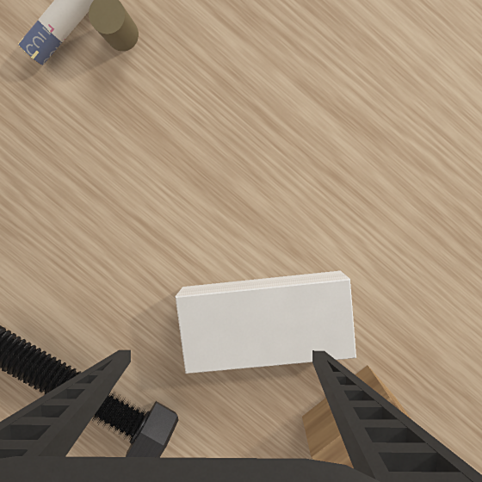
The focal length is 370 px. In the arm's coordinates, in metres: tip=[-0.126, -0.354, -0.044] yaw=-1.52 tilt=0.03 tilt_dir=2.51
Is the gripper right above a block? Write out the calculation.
Block: pixel (265, 321)
Spot straight below the gripper: (229, 313)
Error right in the picture: about 0.020 m
Error up in the picture: about -0.004 m
Picture right, in the arm's axes = (cos(yaw), sin(yaw)) = (cos(-1.52), sin(-1.52)) = (0.051, -0.999)
Picture up, in the arm's axes = (-sin(yaw), cos(yaw)) = (0.999, 0.051)
Move = error right * picture right + error up * picture up = 0.020 * (0.051, -0.999) + (-0.004) * (0.999, 0.051) = (-0.003, -0.020) m
New position = tip + move = (-0.126, -0.354) + (-0.003, -0.020) = (-0.129, -0.374) m
Length of the move = sqrt((-0.003)^2 + (-0.020)^2) = 0.02022 m
Lined up (within 0.02 m)? 0.02022 >= 0.02, so no
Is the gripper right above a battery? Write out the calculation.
Battery: pixel (53, 28)
Spot straight below the gripper: (229, 313)
Error right in the picture: about -0.091 m
Error up in the picture: about 0.151 m
Picture right, in the arm's axes = (cos(yaw), sin(yaw)) = (cos(-1.52), sin(-1.52)) = (0.051, -0.999)
Picture up, in the arm's axes = (-sin(yaw), cos(yaw)) = (0.999, 0.051)
Move = error right * picture right + error up * picture up = -0.091 * (0.051, -0.999) + 0.151 * (0.999, 0.051) = (0.146, 0.099) m
New position = tip + move = (-0.126, -0.354) + (0.146, 0.099) = (0.020, -0.255) m
Length of the move = sqrt(0.146^2 + 0.099^2) = 0.176 m
Lined up (within 0.02 m)? 0.176 >= 0.02, so no
